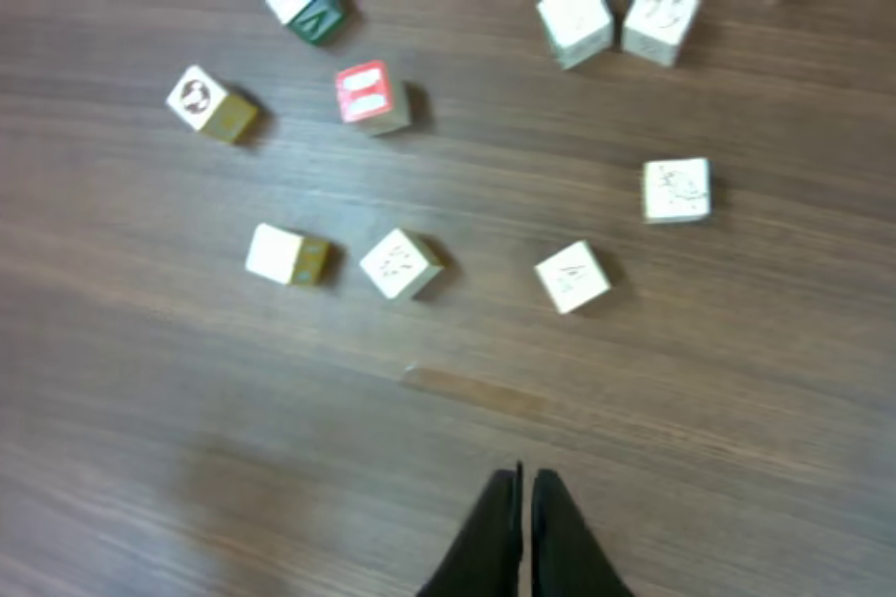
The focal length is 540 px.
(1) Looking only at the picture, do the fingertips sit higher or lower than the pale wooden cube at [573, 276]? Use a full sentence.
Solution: The fingertips are lower in the picture.
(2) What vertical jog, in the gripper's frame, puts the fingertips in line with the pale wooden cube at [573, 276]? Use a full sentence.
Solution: The TCP, moving up or down in the gripper's own frame to center on the pale wooden cube at [573, 276], needs to go 0.042 metres down.
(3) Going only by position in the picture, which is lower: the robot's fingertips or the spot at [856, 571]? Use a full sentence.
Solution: In the picture, the spot at [856, 571] appears lower than the robot's fingertips.
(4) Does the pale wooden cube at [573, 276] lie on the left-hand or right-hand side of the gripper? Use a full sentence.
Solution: From the hand's current position, the pale wooden cube at [573, 276] is to the right.
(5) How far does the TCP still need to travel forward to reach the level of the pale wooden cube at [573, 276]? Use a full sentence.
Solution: In the gripper's forward direction, the gap from the tips to the pale wooden cube at [573, 276] measures 0.204 metres.
